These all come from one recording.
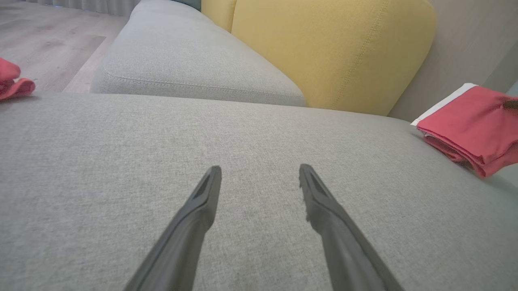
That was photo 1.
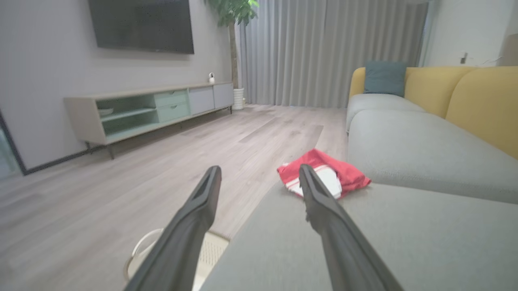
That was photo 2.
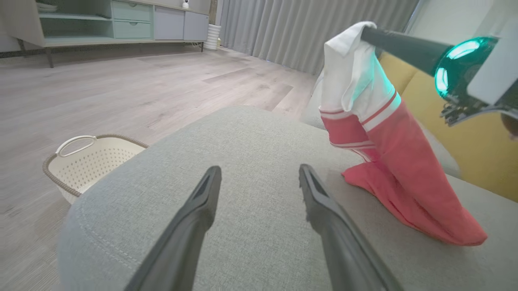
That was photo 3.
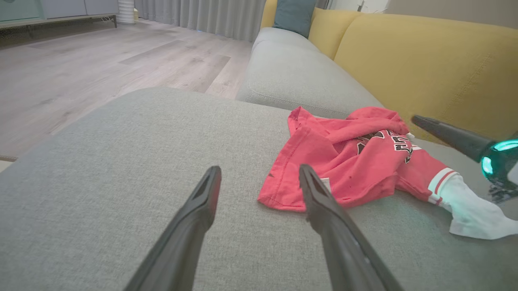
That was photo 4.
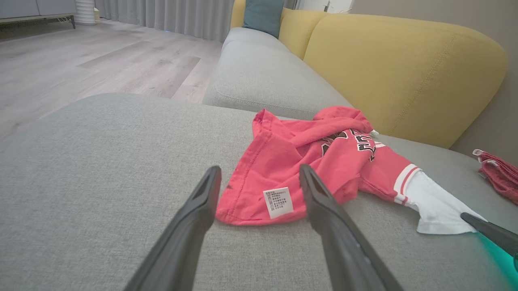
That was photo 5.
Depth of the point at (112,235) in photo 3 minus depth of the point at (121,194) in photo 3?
-0.033 meters
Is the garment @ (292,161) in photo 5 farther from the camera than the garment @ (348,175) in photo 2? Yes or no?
no
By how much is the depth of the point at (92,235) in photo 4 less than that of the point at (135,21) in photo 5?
2.832 meters
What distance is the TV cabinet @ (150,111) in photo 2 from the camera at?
1.967 meters
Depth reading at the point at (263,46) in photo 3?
3.586 meters
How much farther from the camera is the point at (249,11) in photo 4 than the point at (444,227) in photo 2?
2.749 meters
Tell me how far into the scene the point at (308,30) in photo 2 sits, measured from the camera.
3.313 meters
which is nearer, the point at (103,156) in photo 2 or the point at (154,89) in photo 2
the point at (103,156) in photo 2
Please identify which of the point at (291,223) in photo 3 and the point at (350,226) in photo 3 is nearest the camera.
the point at (350,226) in photo 3
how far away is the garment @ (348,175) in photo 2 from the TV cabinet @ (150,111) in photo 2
2.052 meters
